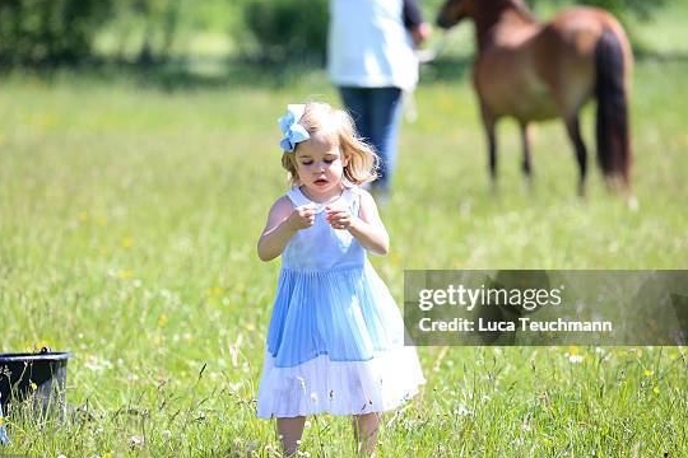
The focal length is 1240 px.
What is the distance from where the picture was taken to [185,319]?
5950mm

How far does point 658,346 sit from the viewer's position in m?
5.55

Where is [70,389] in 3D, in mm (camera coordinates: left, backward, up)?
(1038, -4722, -612)

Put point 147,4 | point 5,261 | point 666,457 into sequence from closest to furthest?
point 666,457 < point 5,261 < point 147,4

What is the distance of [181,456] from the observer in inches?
154

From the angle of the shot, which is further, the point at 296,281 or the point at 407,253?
the point at 407,253

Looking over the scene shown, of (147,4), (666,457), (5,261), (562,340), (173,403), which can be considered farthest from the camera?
(147,4)

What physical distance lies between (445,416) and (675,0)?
30.6 meters

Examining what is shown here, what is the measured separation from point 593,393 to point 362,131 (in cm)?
583

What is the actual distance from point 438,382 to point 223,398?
1025mm

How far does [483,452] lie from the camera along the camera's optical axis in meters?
3.96

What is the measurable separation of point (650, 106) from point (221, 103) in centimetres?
775

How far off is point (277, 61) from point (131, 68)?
4.46 m

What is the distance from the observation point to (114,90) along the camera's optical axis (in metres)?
24.5

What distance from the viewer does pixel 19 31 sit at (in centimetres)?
3179

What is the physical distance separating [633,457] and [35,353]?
1998 mm

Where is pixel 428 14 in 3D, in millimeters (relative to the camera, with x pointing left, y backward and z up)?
(-2668, -39170, 6759)

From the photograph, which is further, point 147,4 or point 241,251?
point 147,4

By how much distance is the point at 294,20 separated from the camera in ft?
110

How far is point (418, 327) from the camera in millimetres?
6163

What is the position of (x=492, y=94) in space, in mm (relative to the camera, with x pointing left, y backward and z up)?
(-1371, -11504, 1242)

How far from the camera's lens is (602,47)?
1028 centimetres

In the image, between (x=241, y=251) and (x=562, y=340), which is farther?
(x=241, y=251)
